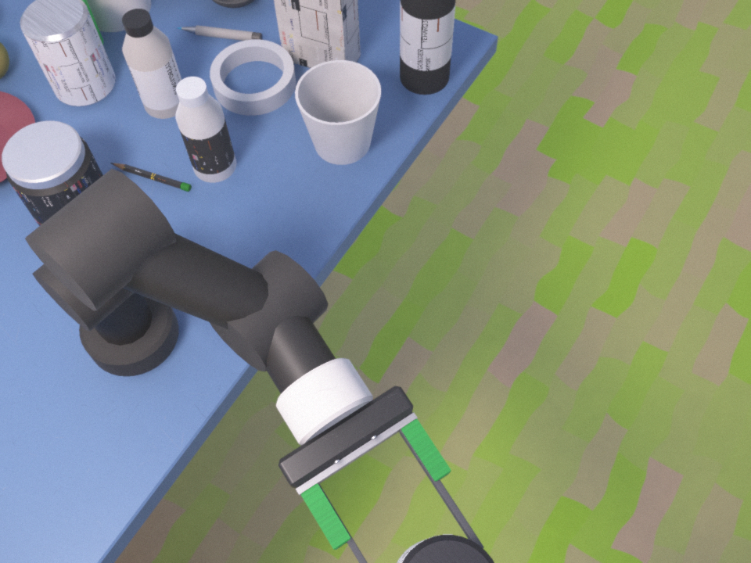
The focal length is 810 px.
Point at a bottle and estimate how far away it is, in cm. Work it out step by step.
Location: (151, 64)
Endpoints: (133, 9), (169, 117)
Apparent size = √((169 − 133)² + (117 − 9)²) = 114 px
Actual size ≈ 13.2 cm
Distance = focal length × actual size / apparent size = 810 × 13.2 / 114 = 93.8 cm
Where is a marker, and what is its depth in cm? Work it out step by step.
Location: (223, 33)
Endpoints: (177, 27), (262, 38)
Apparent size = √((262 − 177)² + (38 − 27)²) = 86 px
Actual size ≈ 11.2 cm
Distance = focal length × actual size / apparent size = 810 × 11.2 / 86 = 105.5 cm
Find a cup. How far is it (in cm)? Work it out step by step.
Location: (339, 103)
Endpoints: (325, 62), (363, 155)
Apparent size = √((363 − 325)² + (155 − 62)²) = 100 px
Actual size ≈ 10.9 cm
Distance = focal length × actual size / apparent size = 810 × 10.9 / 100 = 88.3 cm
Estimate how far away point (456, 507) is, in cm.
61.8
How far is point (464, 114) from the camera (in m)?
1.855
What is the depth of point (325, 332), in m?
1.587
